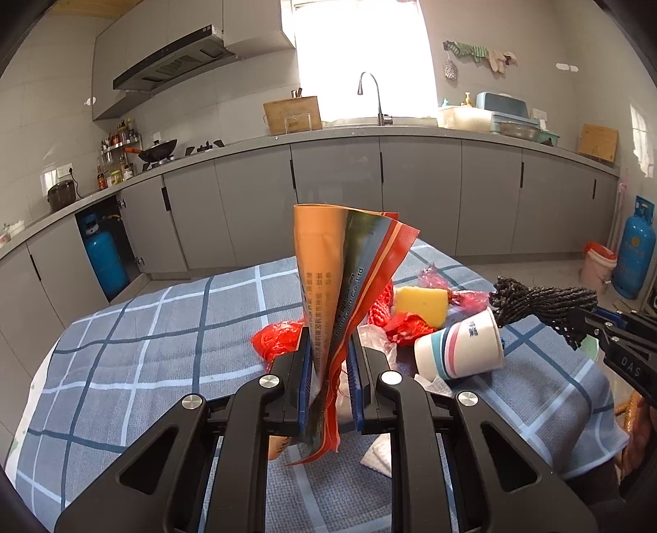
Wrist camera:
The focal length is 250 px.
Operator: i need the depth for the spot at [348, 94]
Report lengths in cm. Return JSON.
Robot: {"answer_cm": 140.8}
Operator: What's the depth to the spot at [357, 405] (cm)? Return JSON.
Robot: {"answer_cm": 6.7}
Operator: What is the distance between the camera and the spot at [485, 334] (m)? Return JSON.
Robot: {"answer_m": 0.192}
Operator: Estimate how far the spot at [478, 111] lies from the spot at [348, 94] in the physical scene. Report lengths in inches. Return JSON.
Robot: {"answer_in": 34.2}
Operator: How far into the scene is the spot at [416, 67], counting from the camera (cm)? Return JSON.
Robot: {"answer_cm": 124.7}
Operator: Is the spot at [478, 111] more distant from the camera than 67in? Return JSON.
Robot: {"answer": false}
